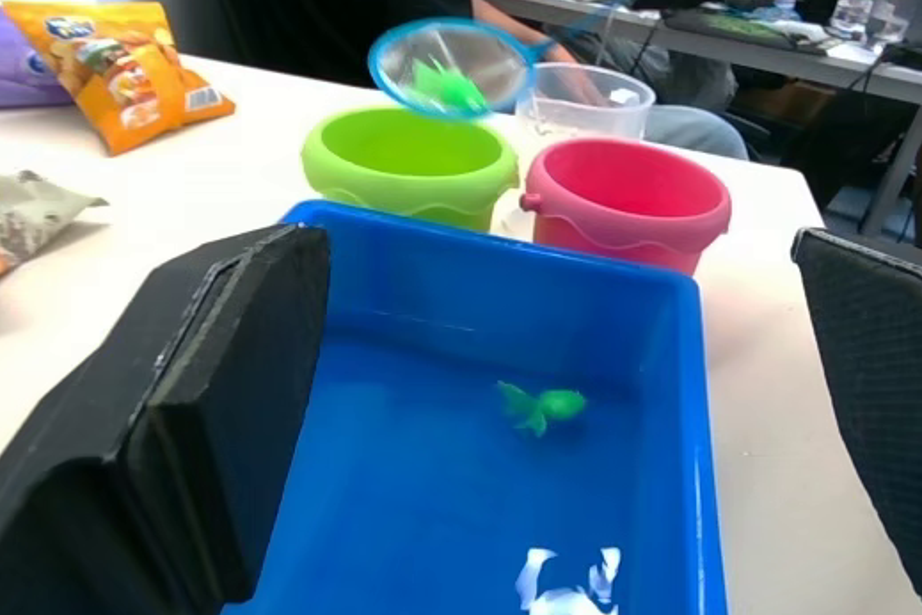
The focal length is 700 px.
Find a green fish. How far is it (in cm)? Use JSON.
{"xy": [555, 402], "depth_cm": 33.0}
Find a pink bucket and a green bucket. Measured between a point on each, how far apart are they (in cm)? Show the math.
Pink bucket: at (606, 189), depth ≈ 43.5 cm
Green bucket: at (377, 144), depth ≈ 42.0 cm
Gap in the image plane ≈ 14.1 cm
Depth gap = 43.5 − 42.0 = 1.5 cm
Straight-line distance = √(gap in the image plane² + depth gap²) = √(14.1² + 1.5²) = 14.2 cm
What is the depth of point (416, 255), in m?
0.34
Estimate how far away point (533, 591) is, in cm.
25.2
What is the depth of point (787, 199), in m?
0.63
